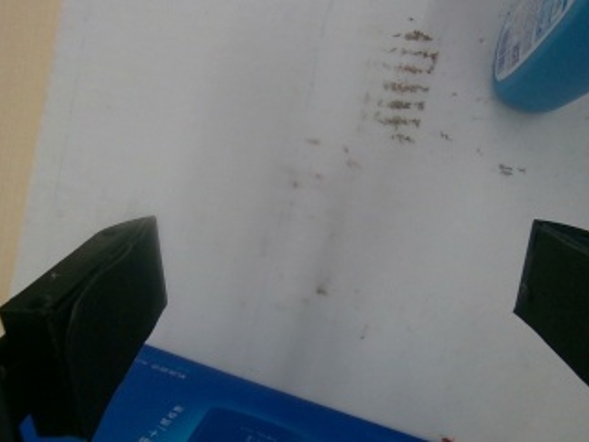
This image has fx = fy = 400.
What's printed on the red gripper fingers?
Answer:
The fingers are black, with no visible print.
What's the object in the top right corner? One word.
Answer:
Bottle
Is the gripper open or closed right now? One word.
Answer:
Open
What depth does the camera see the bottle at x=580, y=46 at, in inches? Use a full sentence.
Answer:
The z-distance from the camera to the bottle at x=580, y=46 is 6.3 in.
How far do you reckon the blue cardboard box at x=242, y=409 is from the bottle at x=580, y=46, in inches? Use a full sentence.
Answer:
The direct distance between the blue cardboard box at x=242, y=409 and the bottle at x=580, y=46 works out to 10.3 in.
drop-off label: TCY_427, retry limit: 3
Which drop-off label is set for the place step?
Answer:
The drop-off label is TCY_427.
